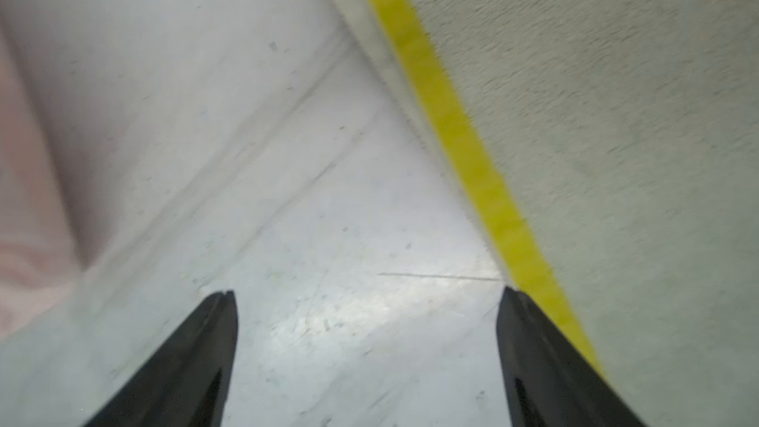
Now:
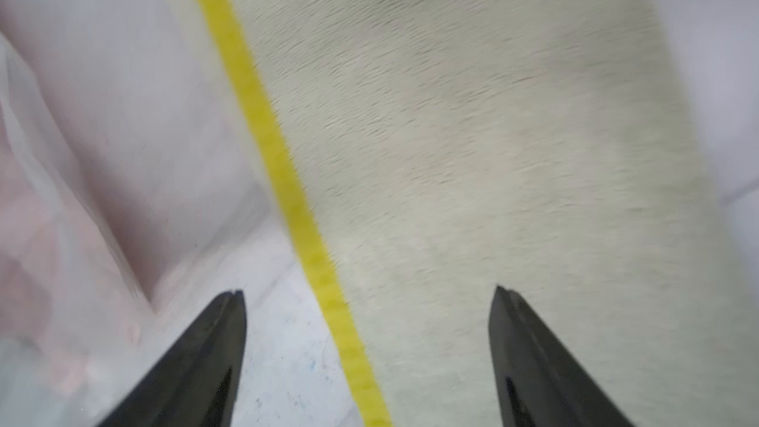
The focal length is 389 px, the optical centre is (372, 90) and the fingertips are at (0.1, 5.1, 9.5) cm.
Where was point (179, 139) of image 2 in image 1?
[168, 66]
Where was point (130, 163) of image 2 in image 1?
[102, 96]
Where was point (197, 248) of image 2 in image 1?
[170, 193]
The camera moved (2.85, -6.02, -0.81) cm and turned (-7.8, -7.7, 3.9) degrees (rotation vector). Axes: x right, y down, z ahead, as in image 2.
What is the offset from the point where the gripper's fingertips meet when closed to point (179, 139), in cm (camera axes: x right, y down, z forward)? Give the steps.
In image 1: (168, 66)
Lens distortion: small
Corrected for the turn = (168, 66) rotated by (7.8, 7.7, -3.9) degrees = (225, 27)
Parallax in y = 27 - 139 = -112 px
Pixels from centre = 27 - 90 = -63 px
Depth = (focal length * move down - pixels from centre * move ahead) / parallax = (389 * (-6.02) - (-63) * (-0.81)) / (-112) = (-2341.78 - 51.03) / (-112) = -2392.81 / (-112) = 21.4 cm
Right of the camera ~ -10.5 cm
Down from the camera ~ 2.5 cm
Offset = (right, down, depth) - fingertips = (-10.5, 2.5, 21.4) - (0.1, 5.1, 9.5) = (-10.6, -2.6, 11.9) cm
If I closed now, would that point be between the fingertips? no
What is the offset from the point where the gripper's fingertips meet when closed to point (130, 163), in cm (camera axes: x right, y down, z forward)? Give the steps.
In image 1: (102, 96)
Lens distortion: small
Corrected for the turn = (102, 96) rotated by (7.8, 7.7, -3.9) degrees = (172, 60)
Parallax in y = 60 - 163 = -103 px
Pixels from centre = 60 - 90 = -30 px
Depth = (focal length * move down - pixels from centre * move ahead) / parallax = (389 * (-6.02) - (-30) * (-0.81)) / (-103) = (-2341.78 - 24.3) / (-103) = -2366.08 / (-103) = 23.0 cm
Right of the camera ~ -14.3 cm
Down from the camera ~ 4.0 cm
Offset = (right, down, depth) - fingertips = (-14.3, 4.0, 23.0) - (0.1, 5.1, 9.5) = (-14.4, -1.1, 13.5) cm
If I closed now, would that point be between the fingertips? no
